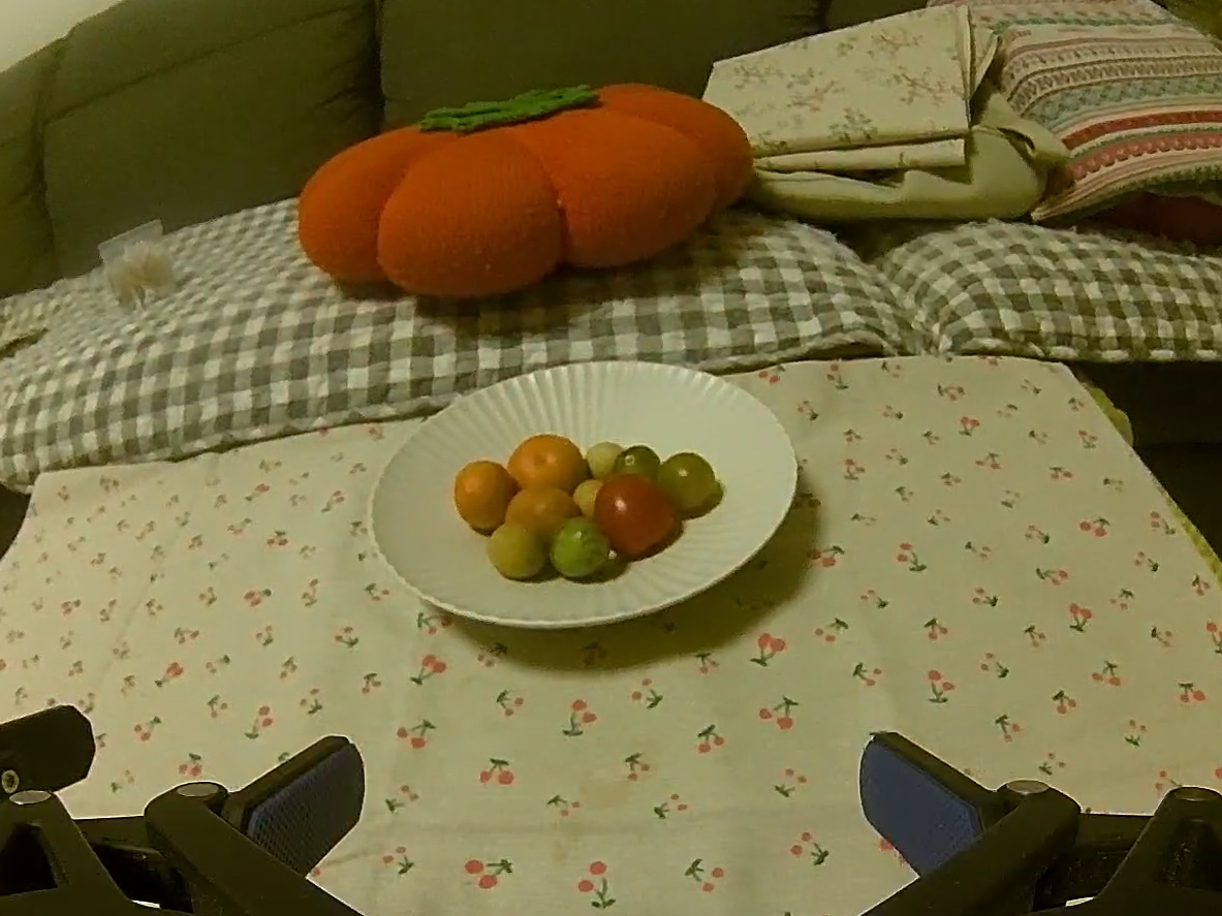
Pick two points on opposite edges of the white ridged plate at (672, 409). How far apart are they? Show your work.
True size ≈ 21.2 cm
Opposite edges: (372, 536), (793, 452)
Size in the image = √((793 − 372)² + (536 − 452)²) = 429 px
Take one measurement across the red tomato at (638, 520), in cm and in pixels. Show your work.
True size ≈ 4.0 cm
Opposite edges: (609, 478), (656, 546)
Size in the image = √((656 − 609)² + (546 − 478)²) = 83 px
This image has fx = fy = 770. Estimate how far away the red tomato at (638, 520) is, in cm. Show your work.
Distance from the camera = focal length × true size / size in the image = 770 × 4.0 / 83 = 37.1 cm
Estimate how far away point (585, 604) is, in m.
0.330
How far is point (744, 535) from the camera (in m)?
0.346
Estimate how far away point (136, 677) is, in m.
0.362
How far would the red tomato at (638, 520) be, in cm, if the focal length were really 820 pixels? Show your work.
Distance from the camera = focal length × true size / size in the image = 820 × 4.0 / 83 = 39.5 cm
